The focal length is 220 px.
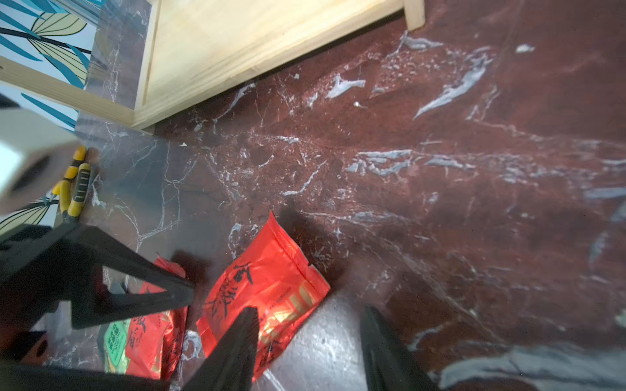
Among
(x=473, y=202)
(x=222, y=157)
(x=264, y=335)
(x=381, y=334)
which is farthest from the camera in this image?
(x=222, y=157)

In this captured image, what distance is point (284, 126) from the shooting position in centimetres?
16.2

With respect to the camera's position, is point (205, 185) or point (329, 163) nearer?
point (329, 163)

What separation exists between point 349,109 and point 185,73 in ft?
0.572

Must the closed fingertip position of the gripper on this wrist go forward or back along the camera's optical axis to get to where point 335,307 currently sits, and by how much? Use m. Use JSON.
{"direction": "forward", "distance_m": 0.027}

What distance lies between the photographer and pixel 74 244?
5.13 inches

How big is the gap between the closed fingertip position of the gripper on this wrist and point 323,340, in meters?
0.040

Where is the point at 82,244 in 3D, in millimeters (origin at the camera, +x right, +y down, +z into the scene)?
(-135, 29, 132)

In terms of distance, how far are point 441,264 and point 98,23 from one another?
2.709 ft

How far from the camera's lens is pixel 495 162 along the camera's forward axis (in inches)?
3.75

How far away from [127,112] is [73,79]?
1.689 ft

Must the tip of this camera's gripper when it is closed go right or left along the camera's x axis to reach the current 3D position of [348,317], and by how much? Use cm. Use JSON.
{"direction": "right", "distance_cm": 2.1}

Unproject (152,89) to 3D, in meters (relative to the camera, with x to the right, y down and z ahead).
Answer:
(-0.176, -0.108, 0.248)

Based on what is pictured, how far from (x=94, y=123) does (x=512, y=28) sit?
0.601m

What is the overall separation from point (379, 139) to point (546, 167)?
0.223ft

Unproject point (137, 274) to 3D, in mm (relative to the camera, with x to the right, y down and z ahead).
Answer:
(-111, 50, 143)

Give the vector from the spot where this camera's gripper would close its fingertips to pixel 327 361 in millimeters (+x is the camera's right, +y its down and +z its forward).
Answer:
(10, 36, 25)

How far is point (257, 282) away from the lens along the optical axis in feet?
0.415

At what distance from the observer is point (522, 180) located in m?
0.090

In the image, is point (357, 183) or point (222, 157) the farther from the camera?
point (222, 157)

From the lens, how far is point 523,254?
0.283 ft

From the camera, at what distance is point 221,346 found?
0.070m

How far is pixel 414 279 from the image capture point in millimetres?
104

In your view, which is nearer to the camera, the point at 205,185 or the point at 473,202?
the point at 473,202

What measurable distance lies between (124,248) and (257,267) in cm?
9.4

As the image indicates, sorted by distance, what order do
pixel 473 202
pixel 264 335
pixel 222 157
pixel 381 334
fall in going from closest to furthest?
pixel 381 334
pixel 473 202
pixel 264 335
pixel 222 157

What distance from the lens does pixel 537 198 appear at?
0.284ft
